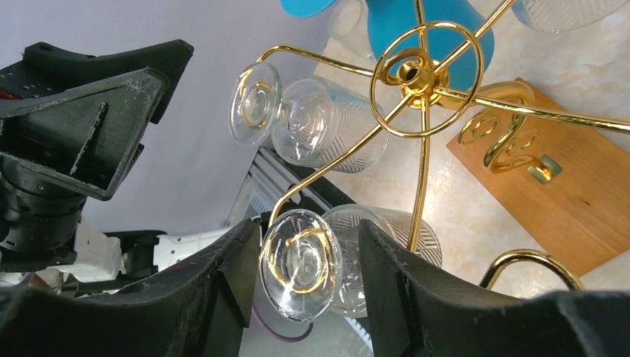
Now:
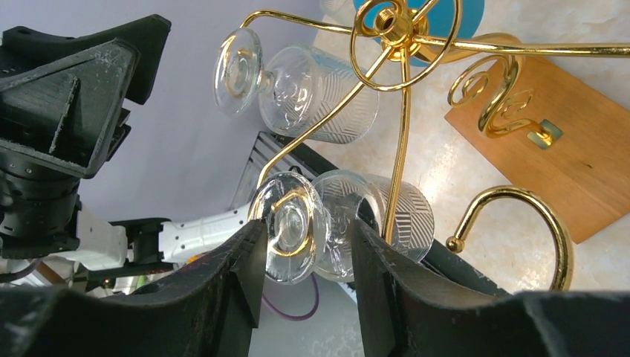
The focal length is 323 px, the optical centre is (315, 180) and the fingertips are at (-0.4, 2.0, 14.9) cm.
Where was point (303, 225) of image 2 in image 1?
[318, 263]
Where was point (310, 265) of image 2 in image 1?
[327, 307]
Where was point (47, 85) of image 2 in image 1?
[75, 109]
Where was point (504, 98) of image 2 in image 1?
[510, 138]
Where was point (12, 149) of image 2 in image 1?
[33, 169]
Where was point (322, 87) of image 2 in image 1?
[337, 121]
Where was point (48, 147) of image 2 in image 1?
[69, 169]
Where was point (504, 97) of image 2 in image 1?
[510, 138]
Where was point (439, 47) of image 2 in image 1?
[459, 99]
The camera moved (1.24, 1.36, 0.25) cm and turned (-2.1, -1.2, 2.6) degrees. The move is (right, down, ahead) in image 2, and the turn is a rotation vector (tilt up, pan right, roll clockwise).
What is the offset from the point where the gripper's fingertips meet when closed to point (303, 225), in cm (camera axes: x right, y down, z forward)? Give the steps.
Same point in image 1: (318, 263)
Lens distortion: small
Corrected for the turn = (318, 263) rotated by (2.1, 1.2, -2.6) degrees = (328, 250)
Parallax in x = 328 - 303 = 25 px
Pixels from centre = 328 - 315 = 13 px
Depth = (focal length × move right - pixels from centre × move ahead) / parallax = (323 × 1.24 - 13 × 0.25) / 25 = (400.52 - 3.25) / 25 = 397.27 / 25 = 15.9 cm
Right of the camera = (x - centre x) × depth / focal length = (303 - 315) × 15.9 / 323 = -0.6 cm
Down from the camera = (y - centre y) × depth / focal length = (225 - 180) × 15.9 / 323 = 2.2 cm
Offset = (right, down, depth) - fingertips = (-0.6, 2.2, 15.9) - (-0.4, 2.0, 14.9) = (-0.2, 0.2, 1.0) cm
Between the fingers? maybe
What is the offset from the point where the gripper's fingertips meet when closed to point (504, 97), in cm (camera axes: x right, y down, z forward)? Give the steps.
Same point in image 1: (510, 138)
Lens distortion: small
Corrected for the turn = (510, 138) rotated by (2.1, 1.2, -2.6) degrees = (518, 116)
Parallax in y = 116 - 97 = 19 px
Pixels from centre = 116 - 180 = -64 px
Depth = (focal length × move down - pixels from centre × move ahead) / parallax = (323 × 1.36 - (-64) × 0.25) / 19 = (439.28 - (-16)) / 19 = 455.28 / 19 = 24.0 cm
Right of the camera ≈ 14.3 cm
Down from the camera ≈ -6.2 cm
Offset = (right, down, depth) - fingertips = (14.3, -6.2, 24.0) - (-0.4, 2.0, 14.9) = (14.7, -8.2, 9.1) cm
Between the fingers? no
